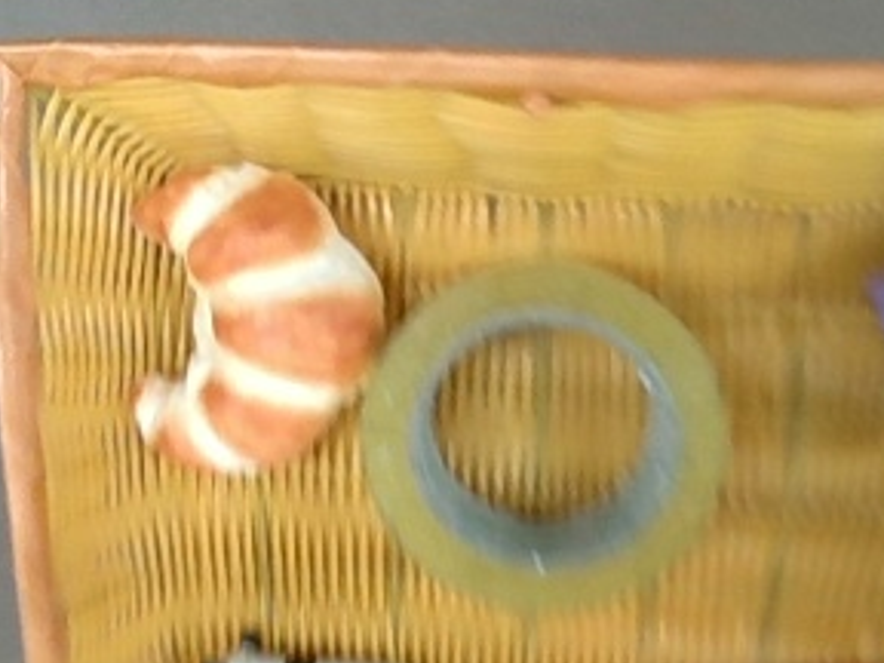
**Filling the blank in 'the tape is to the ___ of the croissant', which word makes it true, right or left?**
Right.

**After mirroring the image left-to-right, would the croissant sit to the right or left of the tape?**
Right.

